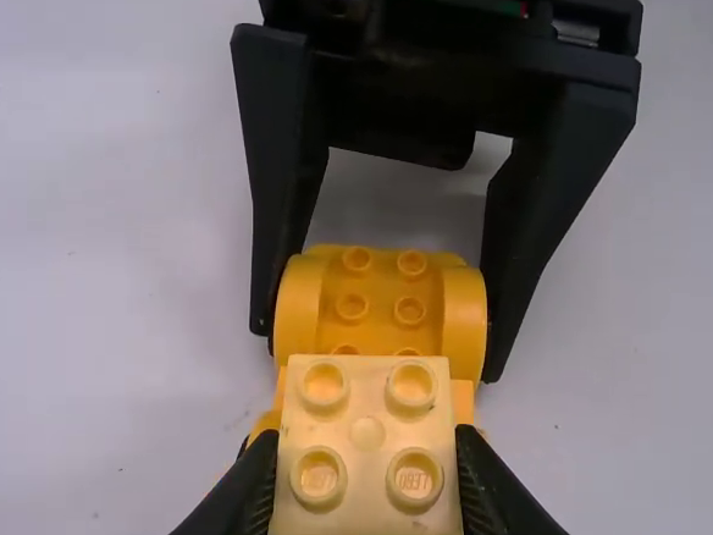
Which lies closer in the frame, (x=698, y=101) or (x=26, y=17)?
(x=698, y=101)

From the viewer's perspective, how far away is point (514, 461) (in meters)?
0.13

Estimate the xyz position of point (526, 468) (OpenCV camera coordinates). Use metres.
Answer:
(0.048, 0.057, 0.131)

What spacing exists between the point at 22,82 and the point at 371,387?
9.29 inches

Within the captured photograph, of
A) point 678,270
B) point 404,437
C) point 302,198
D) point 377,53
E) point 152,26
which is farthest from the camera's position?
point 152,26

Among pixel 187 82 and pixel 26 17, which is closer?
pixel 187 82

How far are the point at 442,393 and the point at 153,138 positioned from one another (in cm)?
17.3

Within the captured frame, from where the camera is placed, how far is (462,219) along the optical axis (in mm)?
182

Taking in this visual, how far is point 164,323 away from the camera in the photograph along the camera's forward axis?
0.513ft

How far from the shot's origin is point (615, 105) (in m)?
0.11

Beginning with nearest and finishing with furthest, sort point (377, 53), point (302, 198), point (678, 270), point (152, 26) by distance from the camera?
point (377, 53)
point (302, 198)
point (678, 270)
point (152, 26)

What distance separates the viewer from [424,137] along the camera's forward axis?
0.16 meters

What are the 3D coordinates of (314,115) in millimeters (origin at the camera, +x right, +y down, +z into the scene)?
(-12, -44, 141)

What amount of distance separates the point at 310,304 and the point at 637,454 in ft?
0.34

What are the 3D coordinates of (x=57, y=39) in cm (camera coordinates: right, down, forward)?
(-15.2, -11.6, 24.9)

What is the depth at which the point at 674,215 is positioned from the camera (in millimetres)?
184

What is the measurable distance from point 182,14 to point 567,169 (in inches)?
9.31

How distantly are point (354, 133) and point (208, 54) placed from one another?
0.407 feet

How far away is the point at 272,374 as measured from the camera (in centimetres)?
14.7

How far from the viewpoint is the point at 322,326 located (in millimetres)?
130

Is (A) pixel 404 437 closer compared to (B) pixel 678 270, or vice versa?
(A) pixel 404 437

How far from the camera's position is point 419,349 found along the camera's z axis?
128mm

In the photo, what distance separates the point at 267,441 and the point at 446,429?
33 millimetres
